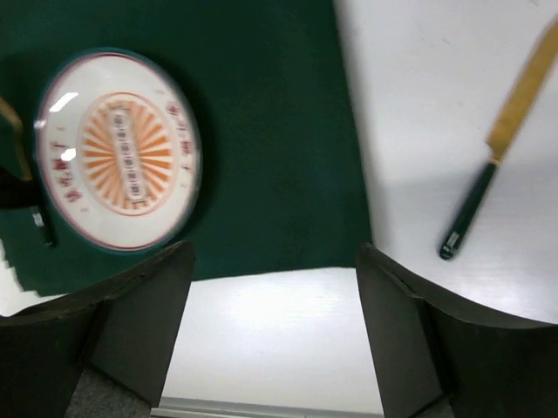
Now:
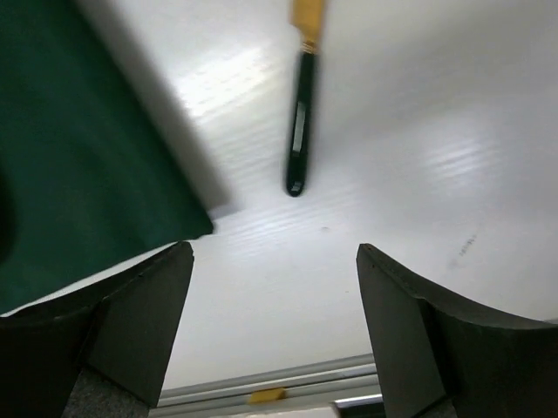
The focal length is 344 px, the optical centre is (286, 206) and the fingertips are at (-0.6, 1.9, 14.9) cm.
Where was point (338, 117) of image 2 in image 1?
[497, 213]
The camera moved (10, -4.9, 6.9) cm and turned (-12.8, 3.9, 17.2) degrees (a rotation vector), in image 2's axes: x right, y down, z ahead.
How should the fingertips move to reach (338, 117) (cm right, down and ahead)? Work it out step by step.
In image 1: (497, 213)
Lens distortion: small
Corrected for the turn = (497, 213) rotated by (12.8, -3.9, -17.2) degrees = (455, 77)
Parallax in x = 455 - 338 = 117 px
Pixels from centre = 455 - 286 = 169 px
Depth = (focal length * move right - pixels from centre * move ahead) / parallax = (344 * 10 - 169 * 6.9) / 117 = (3440 - 1166.1) / 117 = 2273.9 / 117 = 19.4 cm
Right of the camera = (x - centre x) * depth / focal length = (338 - 286) * 19.4 / 344 = 2.9 cm
Down from the camera = (y - centre y) * depth / focal length = (117 - 206) * 19.4 / 344 = -5.0 cm
From the fingertips = (right, down, depth) - fingertips = (2.9, -5.0, 19.4) - (-0.6, 1.9, 14.9) = (3.5, -6.9, 4.5) cm
Is that point where the fingertips would close? no
